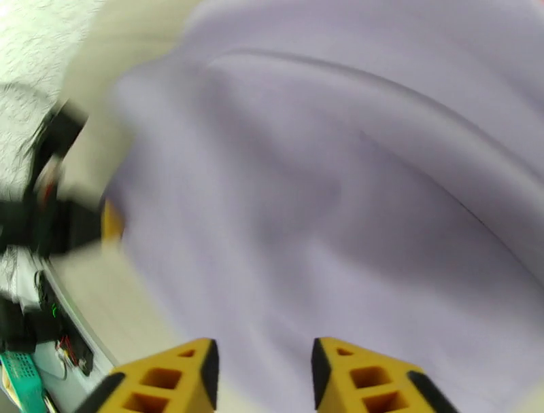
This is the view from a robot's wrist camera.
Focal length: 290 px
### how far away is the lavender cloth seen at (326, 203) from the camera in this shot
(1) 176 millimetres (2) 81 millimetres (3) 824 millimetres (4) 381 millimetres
(1) 176 millimetres

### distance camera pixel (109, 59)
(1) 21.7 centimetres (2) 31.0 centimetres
(2) 31.0 centimetres

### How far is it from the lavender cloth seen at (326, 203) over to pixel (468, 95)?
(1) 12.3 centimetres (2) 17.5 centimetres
(1) 12.3 centimetres

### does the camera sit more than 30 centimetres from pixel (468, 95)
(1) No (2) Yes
(1) No

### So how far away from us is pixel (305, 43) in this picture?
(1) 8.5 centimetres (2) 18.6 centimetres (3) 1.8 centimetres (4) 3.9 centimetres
(2) 18.6 centimetres

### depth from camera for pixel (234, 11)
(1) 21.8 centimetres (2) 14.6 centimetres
(1) 21.8 centimetres

